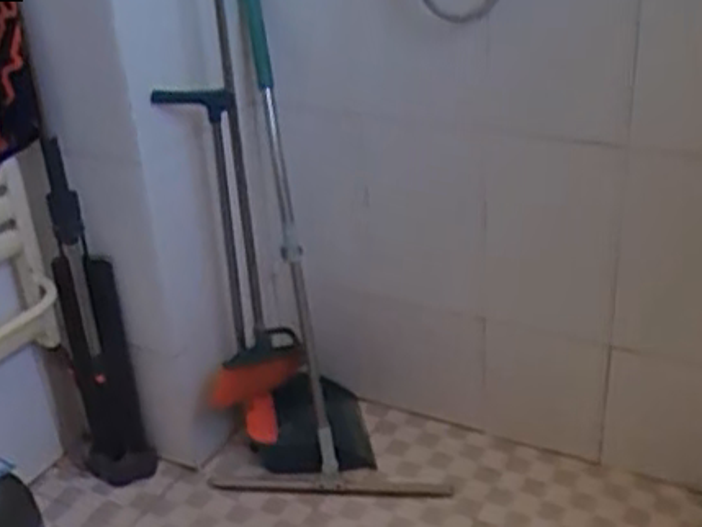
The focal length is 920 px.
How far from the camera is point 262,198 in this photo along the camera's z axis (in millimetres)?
1815

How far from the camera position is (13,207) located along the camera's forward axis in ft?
5.600

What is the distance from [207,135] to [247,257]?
24.3 cm

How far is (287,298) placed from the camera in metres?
1.928

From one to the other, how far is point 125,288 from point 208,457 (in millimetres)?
389

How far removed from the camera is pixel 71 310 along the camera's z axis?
1773 mm

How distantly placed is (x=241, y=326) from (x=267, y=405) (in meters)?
0.200

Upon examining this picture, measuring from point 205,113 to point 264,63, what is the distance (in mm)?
157

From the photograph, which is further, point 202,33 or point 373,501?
point 373,501

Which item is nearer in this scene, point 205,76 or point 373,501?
point 205,76

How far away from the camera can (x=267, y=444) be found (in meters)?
1.910

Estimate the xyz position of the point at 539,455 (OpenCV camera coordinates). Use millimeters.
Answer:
(387, 395, 1879)

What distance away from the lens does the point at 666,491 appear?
1.698 m

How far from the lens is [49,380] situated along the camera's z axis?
1898 millimetres

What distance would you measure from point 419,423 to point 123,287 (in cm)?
71.2

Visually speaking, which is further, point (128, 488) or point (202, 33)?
point (128, 488)

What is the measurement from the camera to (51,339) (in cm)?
182.1

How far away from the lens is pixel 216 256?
5.685 ft

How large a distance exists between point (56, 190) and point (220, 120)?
0.319 meters

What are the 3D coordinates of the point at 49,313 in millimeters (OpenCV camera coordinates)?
(-584, 97, 1793)

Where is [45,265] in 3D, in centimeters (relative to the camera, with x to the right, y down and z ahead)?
(-57.5, 0.5, 173.9)
